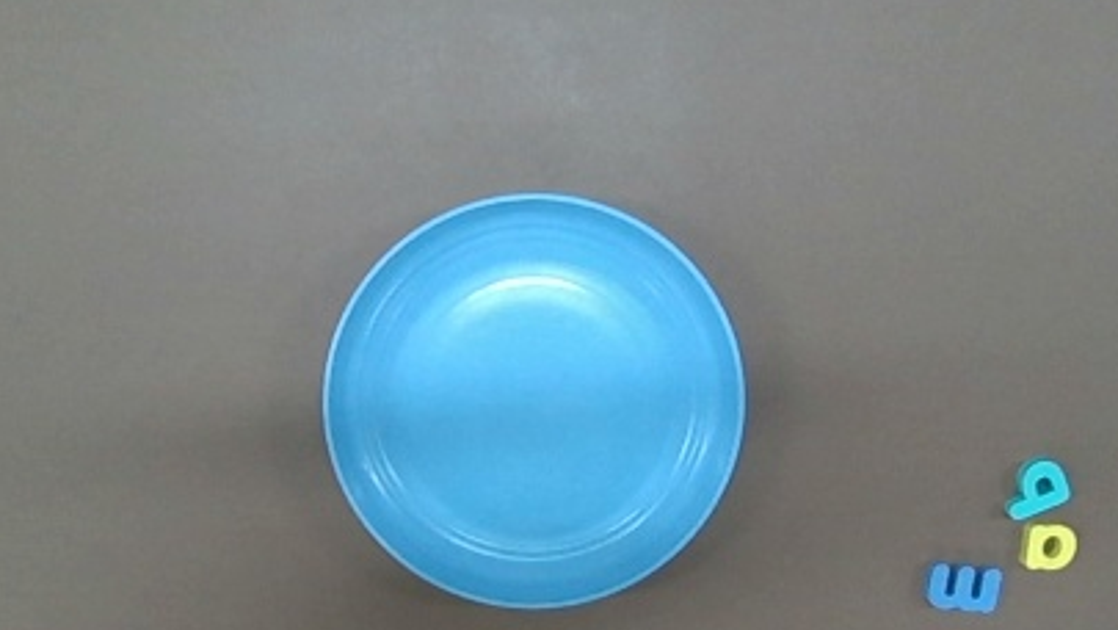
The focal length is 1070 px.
Q1. How about the blue plate, does it exceed 10 cm across? Answer yes or no.
A1. Yes

Q2. What's the range from the camera to the blue plate? Roughly is fine.
A2. Roughly 52 cm

